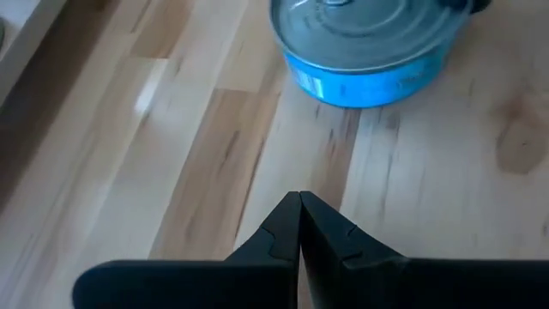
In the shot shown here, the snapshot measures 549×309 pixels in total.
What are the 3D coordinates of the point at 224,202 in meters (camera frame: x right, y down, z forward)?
(-0.026, 0.023, 0.140)

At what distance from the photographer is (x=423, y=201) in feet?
0.38

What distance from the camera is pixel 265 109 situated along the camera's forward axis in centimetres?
15.3

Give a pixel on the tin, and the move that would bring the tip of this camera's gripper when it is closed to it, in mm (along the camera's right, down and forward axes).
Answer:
(369,43), offset (31, -69, 12)

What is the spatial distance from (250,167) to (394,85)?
0.08 meters

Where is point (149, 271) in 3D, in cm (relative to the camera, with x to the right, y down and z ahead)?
(-1.6, 1.4, 3.5)

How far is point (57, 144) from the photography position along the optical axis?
19.0 cm

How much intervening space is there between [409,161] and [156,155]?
0.444 ft

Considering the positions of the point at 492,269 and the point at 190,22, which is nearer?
the point at 492,269

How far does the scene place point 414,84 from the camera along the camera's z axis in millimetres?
127

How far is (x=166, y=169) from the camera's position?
0.16 meters

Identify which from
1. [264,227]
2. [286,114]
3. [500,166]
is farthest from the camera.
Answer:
[286,114]

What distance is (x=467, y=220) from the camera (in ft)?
0.36

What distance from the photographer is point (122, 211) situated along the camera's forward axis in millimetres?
156

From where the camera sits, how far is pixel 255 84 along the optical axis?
161mm

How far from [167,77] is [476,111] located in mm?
174

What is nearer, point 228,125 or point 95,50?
point 228,125

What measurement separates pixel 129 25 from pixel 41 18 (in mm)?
54
